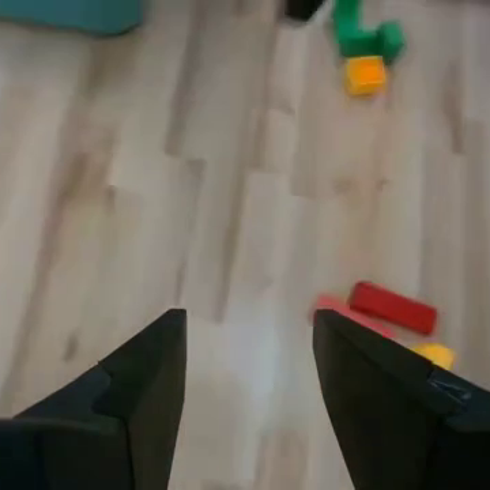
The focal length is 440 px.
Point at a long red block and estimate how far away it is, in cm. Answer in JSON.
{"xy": [373, 300], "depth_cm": 39.9}
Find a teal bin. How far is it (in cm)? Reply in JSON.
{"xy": [116, 22], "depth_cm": 45.2}
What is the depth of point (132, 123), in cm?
44.6
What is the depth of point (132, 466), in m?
0.062
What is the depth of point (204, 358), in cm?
38.6
